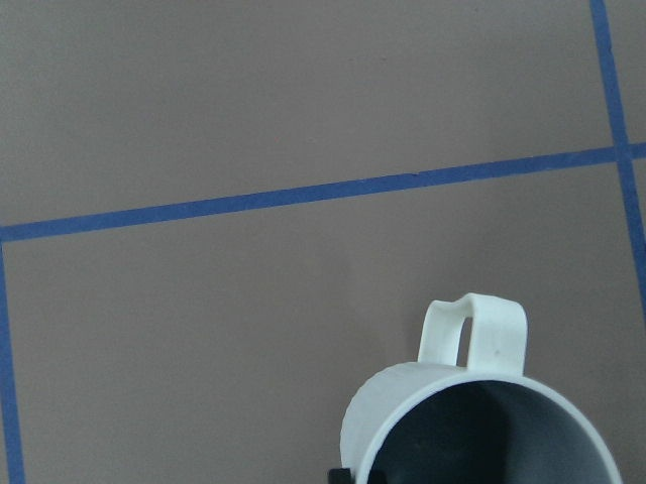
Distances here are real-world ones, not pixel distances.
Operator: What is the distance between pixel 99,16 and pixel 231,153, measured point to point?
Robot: Just about 12.4 cm.
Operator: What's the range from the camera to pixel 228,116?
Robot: I'd say 29.8 cm.
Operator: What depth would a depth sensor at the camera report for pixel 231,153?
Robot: 29.6 cm, roughly.
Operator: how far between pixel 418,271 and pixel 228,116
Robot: Close to 15.5 cm.
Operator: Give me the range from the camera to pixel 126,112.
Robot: Roughly 29.8 cm.
